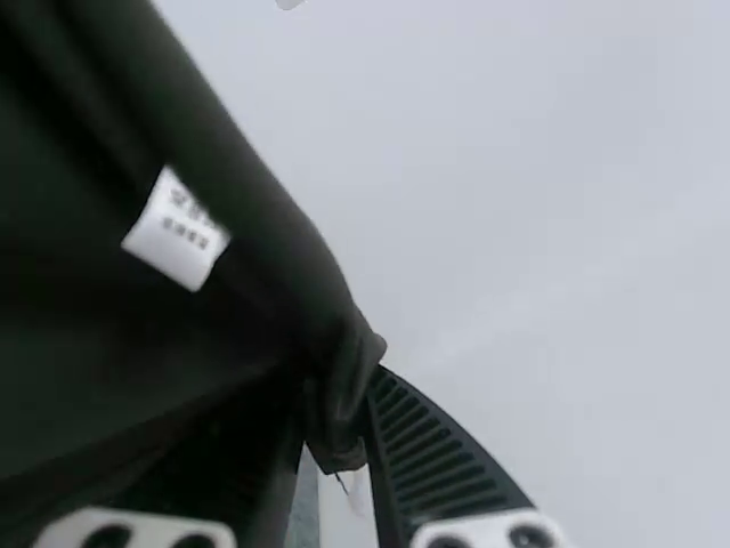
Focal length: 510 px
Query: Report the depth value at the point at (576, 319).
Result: 63.6 cm.
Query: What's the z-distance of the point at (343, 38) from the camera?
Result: 56.2 cm.
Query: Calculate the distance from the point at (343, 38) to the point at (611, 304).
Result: 43.7 cm.
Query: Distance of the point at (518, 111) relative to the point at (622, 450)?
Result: 39.3 cm.
